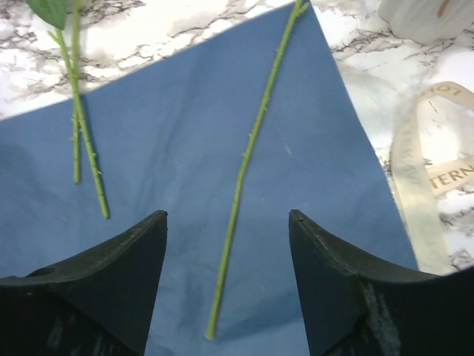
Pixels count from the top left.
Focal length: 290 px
Which side of the image should the beige ribbon seen at 415,185 move toward to become horizontally centred?
left
Going by the photo, to move the long green stem seen at 295,14 to where the beige ribbon seen at 415,185 is, would you go right or left?
right
which direction should the gripper slide sideways so it gets farther from the blue paper seen at 172,124?
right
To reach the beige ribbon seen at 415,185, which vertical direction in the picture must the blue paper seen at 172,124 travel?
down
